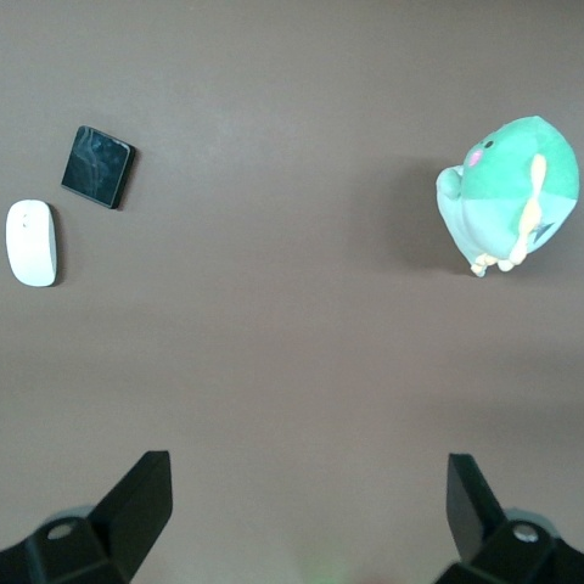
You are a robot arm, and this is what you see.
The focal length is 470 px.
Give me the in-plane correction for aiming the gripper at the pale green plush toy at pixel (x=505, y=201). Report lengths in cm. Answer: right: 15.2; up: 11.1
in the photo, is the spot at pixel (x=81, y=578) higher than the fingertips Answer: no
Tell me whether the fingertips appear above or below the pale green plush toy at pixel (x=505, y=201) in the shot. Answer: below
